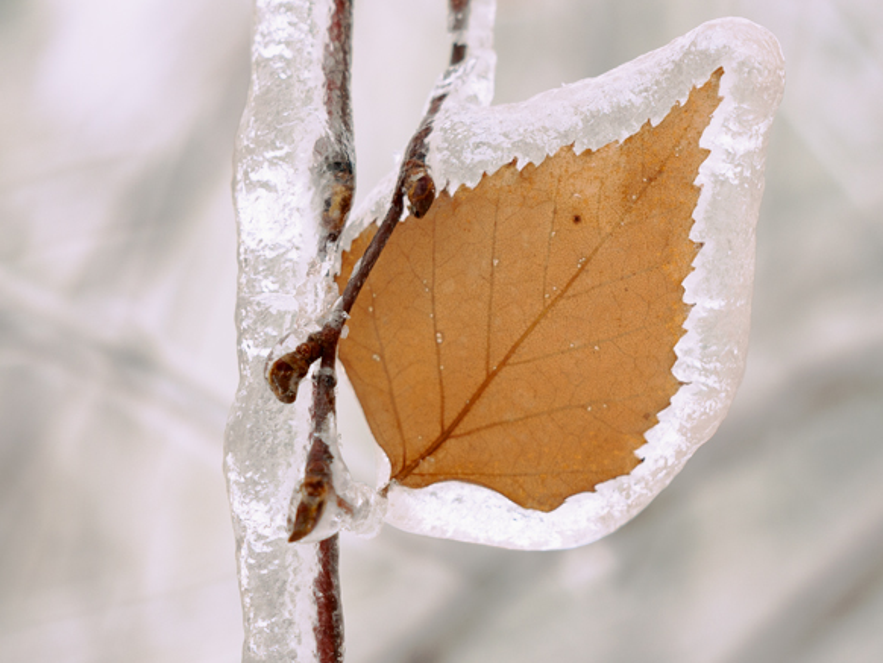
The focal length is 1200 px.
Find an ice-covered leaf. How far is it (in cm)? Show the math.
Pixel: (569, 293)
Endpoints: (428, 530), (733, 20)
Span in pixels = √((733 − 428)² + (530 − 20)²) = 594 px
Actual span ≈ 5.5 cm
Depth = focal length × actual span ÷ span in pixels = 1200 × 5.5 ÷ 594 = 11.1 cm
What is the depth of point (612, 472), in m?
0.112
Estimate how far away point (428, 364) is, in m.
0.113
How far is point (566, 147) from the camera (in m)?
0.109
